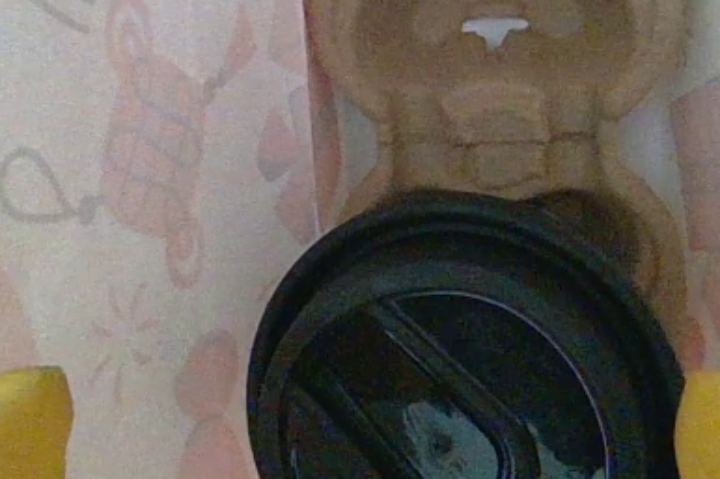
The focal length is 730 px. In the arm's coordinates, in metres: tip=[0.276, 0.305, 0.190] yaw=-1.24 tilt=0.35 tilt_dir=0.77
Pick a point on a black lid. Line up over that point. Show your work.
Black lid: pixel (465, 384)
Going straight down, the gripper lands at: (406, 312)
Gap right in the image ≈ 0.010 m
Gap up in the image ≈ -0.013 m
Image right, in the arm's axes = (cos(yaw), sin(yaw)) = (cos(-1.24), sin(-1.24)) = (0.325, -0.946)
Image up, in the arm's axes = (-sin(yaw), cos(yaw)) = (0.946, 0.325)
Move = gap right × image right + gap up × image up = 0.010 × (0.325, -0.946) + (-0.013) × (0.946, 0.325) = (-0.009, -0.014) m
Goal = tip + move = (0.276, 0.305) + (-0.009, -0.014) = (0.267, 0.291) m
Length of the move = √((-0.009)² + (-0.014)²) = 0.017 m
Lined up before moving (within 0.02 m)? 0.017 < 0.02, so yes
